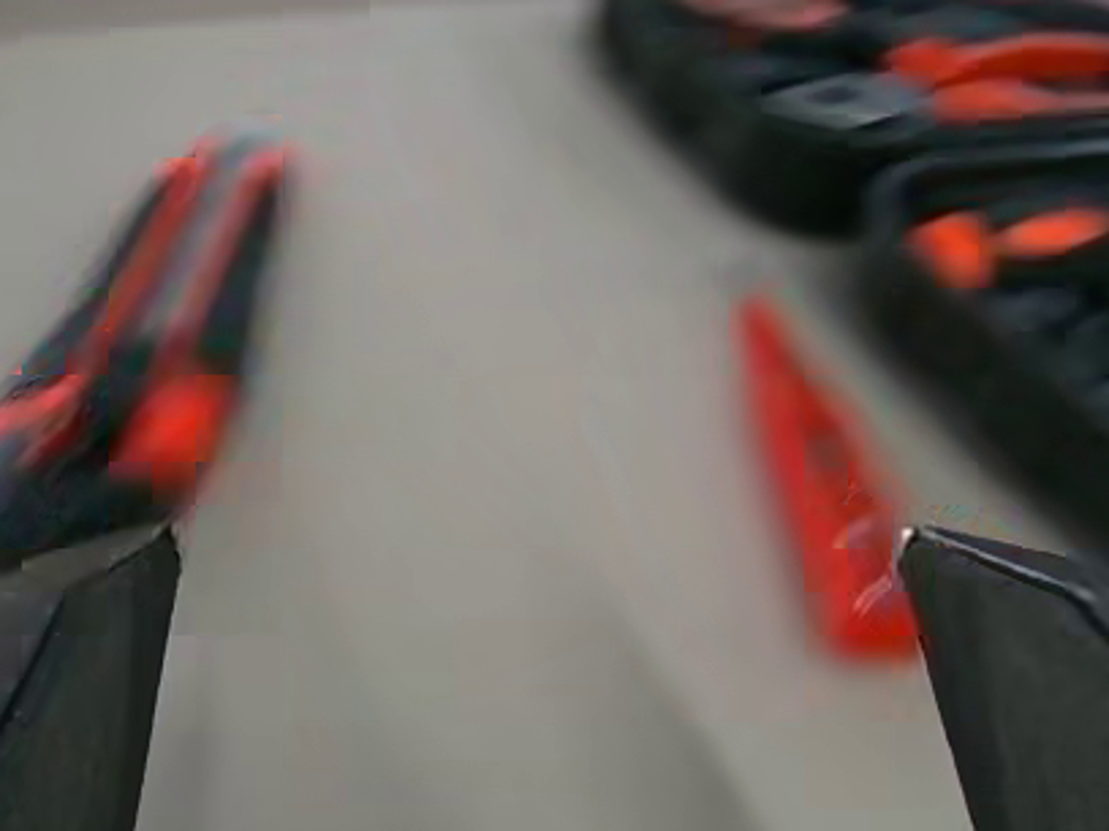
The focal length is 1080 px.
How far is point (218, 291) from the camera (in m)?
0.203
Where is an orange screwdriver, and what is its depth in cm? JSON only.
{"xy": [816, 482], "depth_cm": 18.0}
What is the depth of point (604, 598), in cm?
16.4
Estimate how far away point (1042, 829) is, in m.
0.079
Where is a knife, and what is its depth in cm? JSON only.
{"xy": [118, 354], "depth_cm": 18.5}
